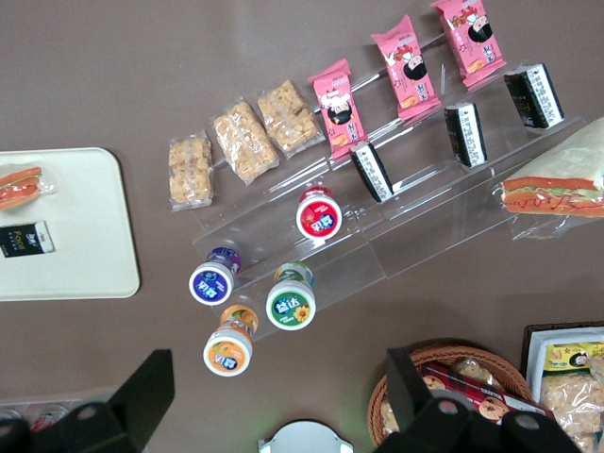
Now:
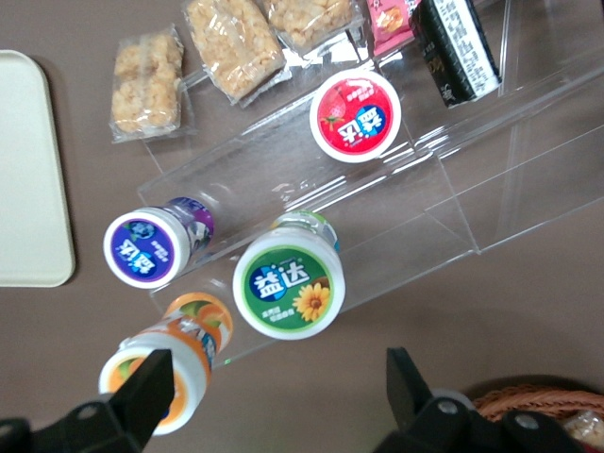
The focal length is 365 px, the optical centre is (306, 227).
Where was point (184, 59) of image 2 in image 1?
[211, 150]
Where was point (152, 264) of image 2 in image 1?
[215, 293]
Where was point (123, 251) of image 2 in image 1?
[200, 287]
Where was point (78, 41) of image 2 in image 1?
[139, 138]
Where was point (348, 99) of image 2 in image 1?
[315, 211]
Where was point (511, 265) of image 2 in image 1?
[424, 271]
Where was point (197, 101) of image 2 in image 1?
[220, 175]
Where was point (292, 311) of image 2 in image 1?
[292, 318]
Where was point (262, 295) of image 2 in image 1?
[279, 312]
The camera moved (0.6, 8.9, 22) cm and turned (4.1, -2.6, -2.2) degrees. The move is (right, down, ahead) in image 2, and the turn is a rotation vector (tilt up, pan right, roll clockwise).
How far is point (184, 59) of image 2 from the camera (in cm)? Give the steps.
In image 1: (211, 150)
Lens distortion: small
Corrected for the turn = (211, 150) rotated by (-4.1, 2.6, 2.2) degrees = (232, 174)
Disparity in y = 174 − 59 = 115 px
Pixels from centre = 174 − 227 = -53 px
Depth = (focal length × move down − pixels from centre × move ahead) / disparity = (365 × 8.9 − (-53) × 22) / 115 = (3248.5 − (-1166)) / 115 = 4414.5 / 115 = 38.4 cm
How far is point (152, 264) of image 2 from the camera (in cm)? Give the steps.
In image 1: (215, 293)
Lens distortion: small
Corrected for the turn = (215, 293) rotated by (-4.1, 2.6, 2.2) degrees = (228, 316)
Disparity in x = 228 − 152 = 76 px
Pixels from centre = 228 − 306 = -78 px
Depth = (focal length × move right − pixels from centre × move ahead) / disparity = (365 × 0.6 − (-78) × 22) / 76 = (219 − (-1716)) / 76 = 1935 / 76 = 25.5 cm
